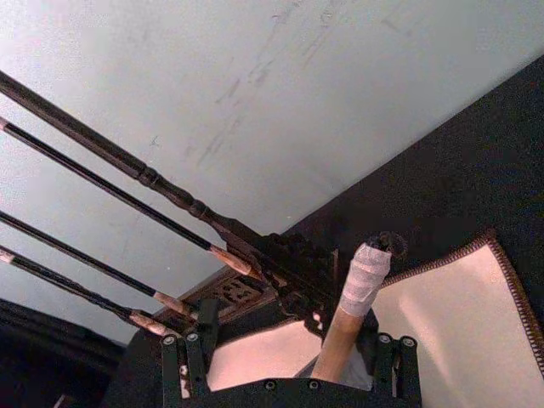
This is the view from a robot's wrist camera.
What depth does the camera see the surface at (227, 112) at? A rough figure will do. Roughly 37 cm.
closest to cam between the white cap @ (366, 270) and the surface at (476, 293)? The white cap @ (366, 270).
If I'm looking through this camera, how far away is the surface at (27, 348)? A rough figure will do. Roughly 89 cm.
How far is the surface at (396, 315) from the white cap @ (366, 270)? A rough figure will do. Roughly 14 cm.
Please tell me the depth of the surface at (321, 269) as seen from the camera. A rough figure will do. Roughly 30 cm.
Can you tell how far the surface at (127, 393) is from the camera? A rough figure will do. Roughly 68 cm.
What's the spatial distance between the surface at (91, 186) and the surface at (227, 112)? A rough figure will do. Roughly 27 cm.
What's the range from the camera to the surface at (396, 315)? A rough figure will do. Roughly 25 cm.
